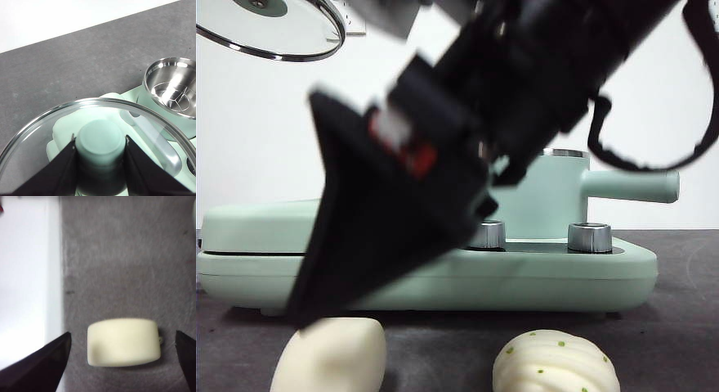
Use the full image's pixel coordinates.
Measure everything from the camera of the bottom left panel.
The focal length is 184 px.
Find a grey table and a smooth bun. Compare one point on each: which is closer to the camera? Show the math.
Grey table: pixel (132, 257), depth ≈ 21.0 cm
Smooth bun: pixel (123, 342), depth ≈ 14.2 cm
Depths: 14.2 < 21.0
Closer to the camera: smooth bun
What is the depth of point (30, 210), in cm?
23.5
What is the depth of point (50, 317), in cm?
18.6
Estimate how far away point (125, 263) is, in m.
0.206
